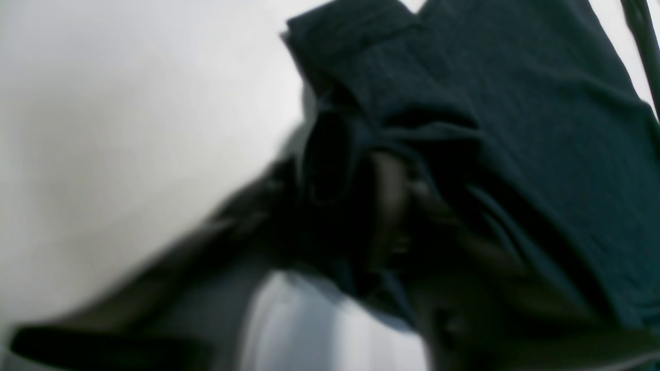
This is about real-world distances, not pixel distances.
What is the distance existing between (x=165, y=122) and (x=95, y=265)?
0.169 feet

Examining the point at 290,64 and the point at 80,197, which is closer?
the point at 80,197

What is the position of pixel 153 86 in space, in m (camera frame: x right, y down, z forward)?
(-0.063, -0.036, 0.097)

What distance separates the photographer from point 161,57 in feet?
0.321

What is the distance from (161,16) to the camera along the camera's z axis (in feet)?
0.323

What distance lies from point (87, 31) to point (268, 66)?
5.9 cm

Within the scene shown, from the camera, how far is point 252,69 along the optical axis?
0.108m

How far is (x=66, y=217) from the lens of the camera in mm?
87

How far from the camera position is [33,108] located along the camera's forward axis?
0.280ft

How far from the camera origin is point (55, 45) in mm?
88

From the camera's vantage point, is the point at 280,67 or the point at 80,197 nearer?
the point at 80,197

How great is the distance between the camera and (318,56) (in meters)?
0.114

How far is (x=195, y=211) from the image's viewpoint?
0.325ft

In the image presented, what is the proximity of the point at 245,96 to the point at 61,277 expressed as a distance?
0.084 m

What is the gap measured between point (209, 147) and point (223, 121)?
1.1 centimetres

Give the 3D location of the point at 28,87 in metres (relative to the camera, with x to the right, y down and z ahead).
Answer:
(-0.096, -0.031, 0.085)

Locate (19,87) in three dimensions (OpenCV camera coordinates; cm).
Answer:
(-9.8, -3.1, 8.4)

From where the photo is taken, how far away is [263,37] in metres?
0.110

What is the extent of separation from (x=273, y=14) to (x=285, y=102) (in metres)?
0.036

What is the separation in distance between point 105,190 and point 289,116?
0.067 meters
